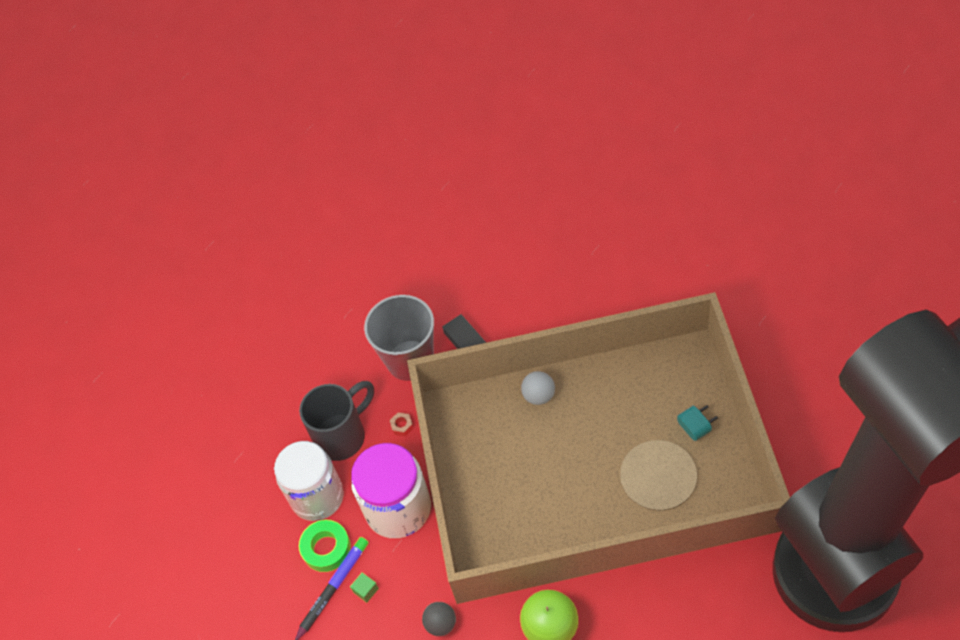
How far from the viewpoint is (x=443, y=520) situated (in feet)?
4.679

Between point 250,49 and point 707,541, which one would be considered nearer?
point 707,541

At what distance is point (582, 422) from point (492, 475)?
134mm

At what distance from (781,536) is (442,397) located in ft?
1.516

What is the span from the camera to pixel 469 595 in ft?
4.699

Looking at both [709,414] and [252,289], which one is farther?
[252,289]

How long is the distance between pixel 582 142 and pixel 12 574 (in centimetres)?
97.7

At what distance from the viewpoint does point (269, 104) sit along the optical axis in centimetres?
191.6

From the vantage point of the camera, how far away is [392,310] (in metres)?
1.598

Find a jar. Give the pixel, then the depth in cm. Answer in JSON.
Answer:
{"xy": [391, 490], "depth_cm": 142.0}

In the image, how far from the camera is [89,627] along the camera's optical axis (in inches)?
58.35

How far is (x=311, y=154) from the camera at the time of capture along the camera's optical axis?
1.851m

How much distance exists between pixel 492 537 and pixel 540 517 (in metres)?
0.063

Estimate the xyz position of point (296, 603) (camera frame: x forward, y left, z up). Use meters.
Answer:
(1.470, 0.220, -0.341)

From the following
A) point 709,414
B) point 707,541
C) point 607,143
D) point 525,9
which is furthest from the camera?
point 525,9

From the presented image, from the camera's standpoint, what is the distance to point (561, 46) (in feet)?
6.284

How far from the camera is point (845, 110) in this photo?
1786mm

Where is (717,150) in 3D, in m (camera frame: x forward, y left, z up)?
(1.772, -0.344, 0.245)
